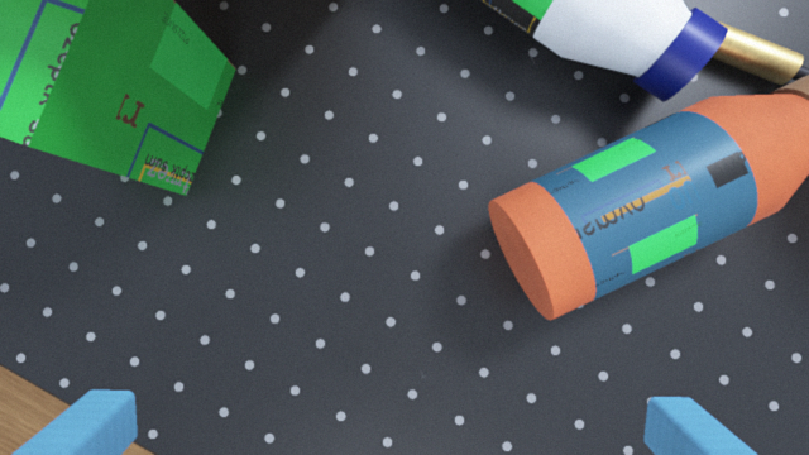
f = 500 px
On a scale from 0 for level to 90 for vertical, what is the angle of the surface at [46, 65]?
0°
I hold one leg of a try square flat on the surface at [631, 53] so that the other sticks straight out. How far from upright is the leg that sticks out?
64°
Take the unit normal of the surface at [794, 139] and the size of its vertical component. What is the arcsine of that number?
67°
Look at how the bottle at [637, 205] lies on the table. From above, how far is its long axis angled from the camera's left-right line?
25°
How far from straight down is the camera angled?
5°
